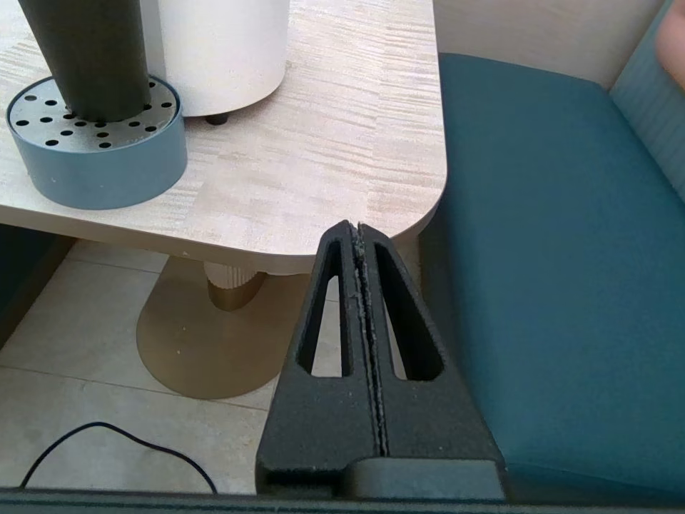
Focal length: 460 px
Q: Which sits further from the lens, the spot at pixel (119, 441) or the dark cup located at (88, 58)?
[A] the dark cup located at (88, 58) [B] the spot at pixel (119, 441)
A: [B] the spot at pixel (119, 441)
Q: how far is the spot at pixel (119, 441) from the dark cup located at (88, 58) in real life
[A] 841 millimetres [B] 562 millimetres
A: [A] 841 millimetres
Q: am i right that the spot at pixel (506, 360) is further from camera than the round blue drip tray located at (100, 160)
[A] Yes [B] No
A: [A] Yes
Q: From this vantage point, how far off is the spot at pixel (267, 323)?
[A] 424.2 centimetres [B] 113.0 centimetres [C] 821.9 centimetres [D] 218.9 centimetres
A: [B] 113.0 centimetres
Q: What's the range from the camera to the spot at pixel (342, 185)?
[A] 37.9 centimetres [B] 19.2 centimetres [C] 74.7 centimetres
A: [A] 37.9 centimetres
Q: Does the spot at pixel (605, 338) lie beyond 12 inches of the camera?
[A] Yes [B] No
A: [A] Yes
